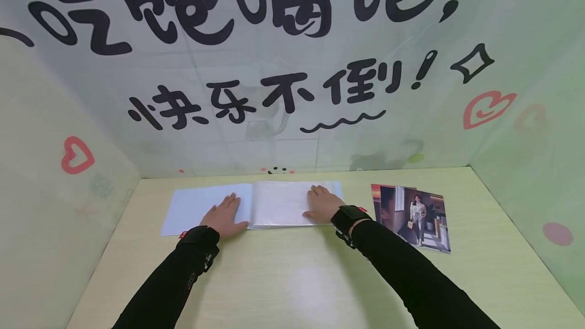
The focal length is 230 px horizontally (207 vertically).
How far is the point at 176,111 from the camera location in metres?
0.493

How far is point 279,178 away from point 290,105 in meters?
0.253

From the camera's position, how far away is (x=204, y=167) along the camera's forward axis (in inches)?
25.42

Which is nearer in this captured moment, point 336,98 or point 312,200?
point 336,98

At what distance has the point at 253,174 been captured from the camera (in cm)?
68.7

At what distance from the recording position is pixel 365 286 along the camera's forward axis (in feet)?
1.592

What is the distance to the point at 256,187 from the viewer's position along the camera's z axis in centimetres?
63.1

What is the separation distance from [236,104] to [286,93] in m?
0.112

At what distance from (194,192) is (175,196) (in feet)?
0.167

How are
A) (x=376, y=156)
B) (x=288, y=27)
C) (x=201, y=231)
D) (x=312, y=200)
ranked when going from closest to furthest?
(x=288, y=27) < (x=201, y=231) < (x=312, y=200) < (x=376, y=156)

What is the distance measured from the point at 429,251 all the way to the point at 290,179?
0.396 metres

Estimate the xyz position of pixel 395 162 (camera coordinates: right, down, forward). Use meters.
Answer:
(0.297, -0.005, 0.675)

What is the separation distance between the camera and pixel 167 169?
2.090ft

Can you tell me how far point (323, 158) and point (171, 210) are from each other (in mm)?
440

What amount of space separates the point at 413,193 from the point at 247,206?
468 millimetres

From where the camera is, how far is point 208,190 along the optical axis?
2.037 feet

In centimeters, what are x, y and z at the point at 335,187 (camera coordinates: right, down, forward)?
(11.5, 7.4, 65.0)

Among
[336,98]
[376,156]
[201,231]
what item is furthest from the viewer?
[376,156]

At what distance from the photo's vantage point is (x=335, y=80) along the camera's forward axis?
0.466 metres

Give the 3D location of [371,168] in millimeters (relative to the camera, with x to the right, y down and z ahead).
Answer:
(233, 14, 699)

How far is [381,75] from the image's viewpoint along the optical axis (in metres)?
0.460

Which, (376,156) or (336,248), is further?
(376,156)
